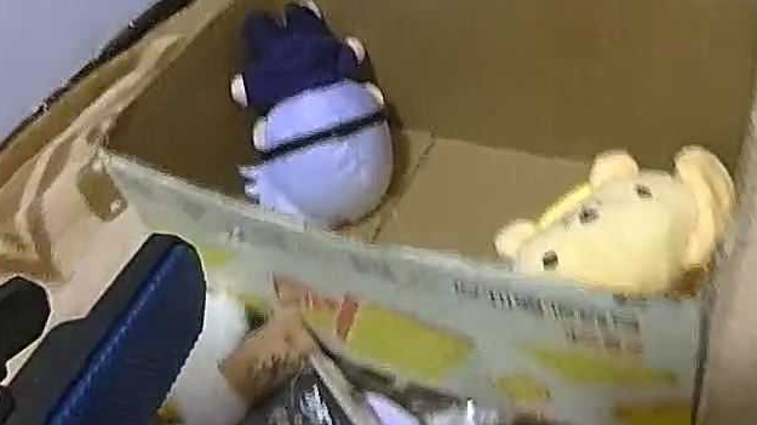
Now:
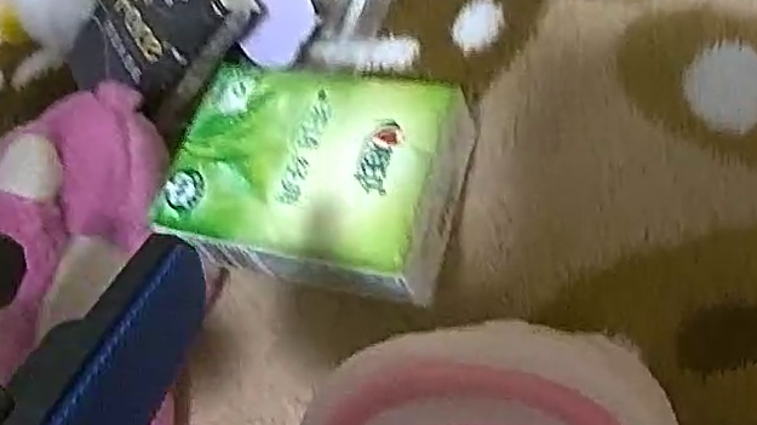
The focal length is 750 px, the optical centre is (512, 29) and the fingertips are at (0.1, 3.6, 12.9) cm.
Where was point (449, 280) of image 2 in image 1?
out of view
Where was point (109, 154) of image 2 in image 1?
out of view
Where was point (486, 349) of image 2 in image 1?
out of view
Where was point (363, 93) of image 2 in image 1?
out of view
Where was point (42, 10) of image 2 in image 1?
[201, 406]
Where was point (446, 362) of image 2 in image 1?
out of view
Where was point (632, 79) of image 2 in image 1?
out of view
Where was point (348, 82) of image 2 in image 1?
out of view
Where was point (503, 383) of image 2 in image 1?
out of view
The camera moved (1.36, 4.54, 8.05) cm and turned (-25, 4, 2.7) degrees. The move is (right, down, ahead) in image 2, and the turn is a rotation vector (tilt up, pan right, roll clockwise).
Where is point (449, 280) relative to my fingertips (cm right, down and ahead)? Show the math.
Same point in image 1: out of view, so can't triangulate
Estimated depth: about 19.3 cm
Right of the camera: about -1.7 cm
Down from the camera: about 6.7 cm
From the fingertips = (right, down, depth) - fingertips = (-1.7, 6.7, 19.3) - (0.1, 3.6, 12.9) = (-1.8, 3.1, 6.4) cm
Between the fingers? no
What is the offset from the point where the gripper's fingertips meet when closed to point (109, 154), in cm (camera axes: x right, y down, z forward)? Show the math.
Same point in image 1: out of view, so can't triangulate
Estimated depth: about 17.5 cm
Right of the camera: about -10.6 cm
Down from the camera: about 3.3 cm
From the fingertips = (right, down, depth) - fingertips = (-10.6, 3.3, 17.5) - (0.1, 3.6, 12.9) = (-10.7, -0.3, 4.6) cm
Between the fingers? no
